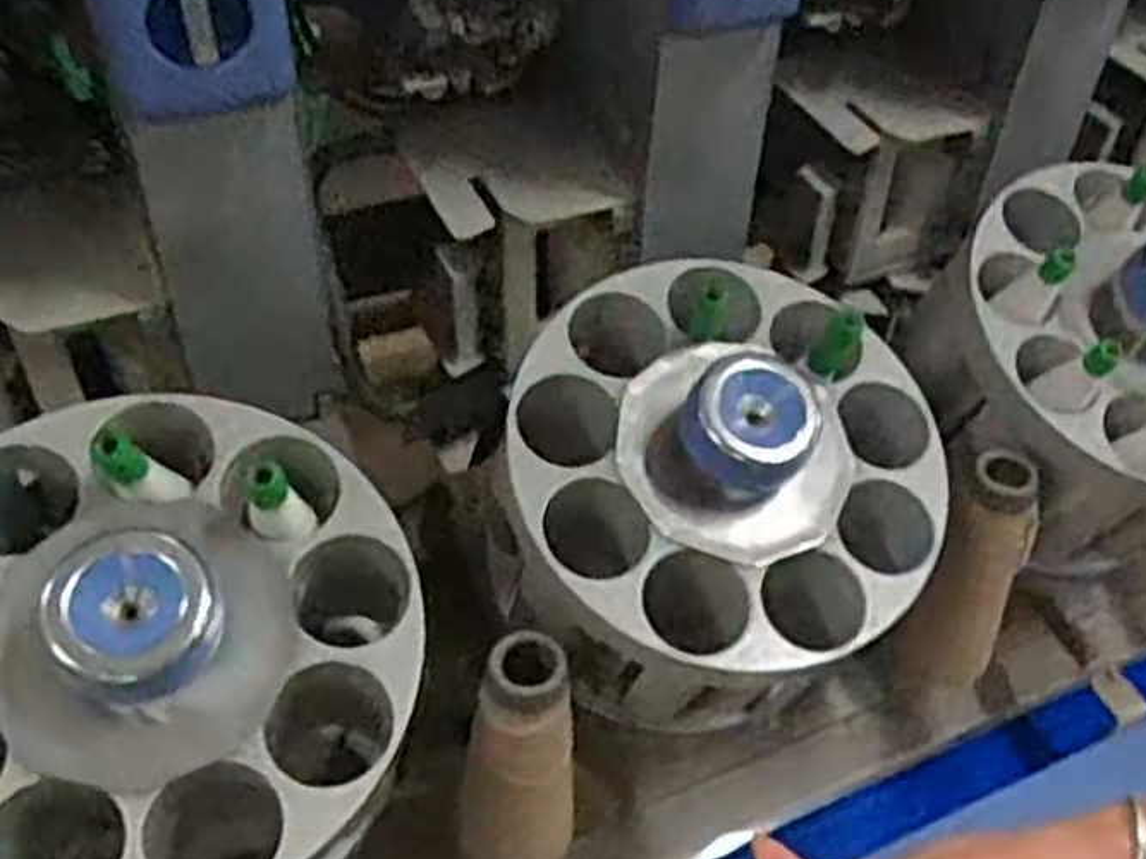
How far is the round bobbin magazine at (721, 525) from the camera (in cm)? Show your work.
Edges: (721, 260), (721, 729)
Actual size ~ 26.9 cm
Size in pixels = 729 - 260 = 469 px
Focal length ~ 1190 px
Depth = focal length * actual size / size in pixels = 1190 * 26.9 / 469 = 68.3 cm
